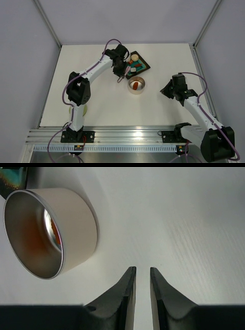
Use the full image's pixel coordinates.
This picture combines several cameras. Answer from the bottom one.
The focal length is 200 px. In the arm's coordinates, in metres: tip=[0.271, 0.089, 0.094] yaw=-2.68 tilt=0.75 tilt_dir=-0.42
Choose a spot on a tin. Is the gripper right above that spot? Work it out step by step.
Tin: at (49, 234)
Going straight down, the gripper lands at: (182, 242)
Offset right in the picture ≈ -0.220 m
Offset up in the picture ≈ -0.016 m (measured parallel to the ground, though from here the point appears above the landing spot)
Picture right, in the arm's axes = (cos(yaw), sin(yaw)) = (cos(-2.68), sin(-2.68)) = (-0.895, -0.445)
Picture up, in the arm's axes = (-sin(yaw), cos(yaw)) = (0.445, -0.895)
Move = offset right × picture right + offset up × picture up = -0.220 × (-0.895, -0.445) + (-0.016) × (0.445, -0.895) = (0.190, 0.112) m
New position = tip + move = (0.271, 0.089) + (0.190, 0.112) = (0.461, 0.201) m
Length of the move = √(0.190² + 0.112²) = 0.221 m
Lined up (within 0.02 m)? 0.221 ≥ 0.02, so no
